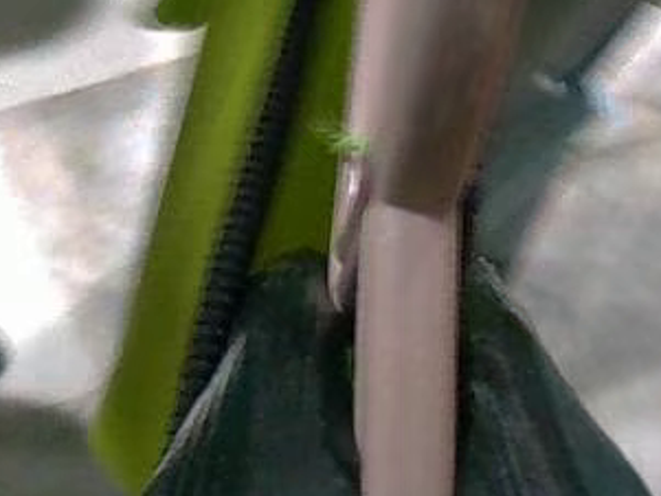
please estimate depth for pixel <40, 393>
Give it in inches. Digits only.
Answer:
34.6
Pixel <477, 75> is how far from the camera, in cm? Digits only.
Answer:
6.5
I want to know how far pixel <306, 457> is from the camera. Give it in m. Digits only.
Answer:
0.062
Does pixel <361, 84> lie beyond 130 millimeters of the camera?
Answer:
nope
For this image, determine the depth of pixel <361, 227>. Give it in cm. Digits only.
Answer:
6.9
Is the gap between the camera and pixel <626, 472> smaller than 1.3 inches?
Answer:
nope
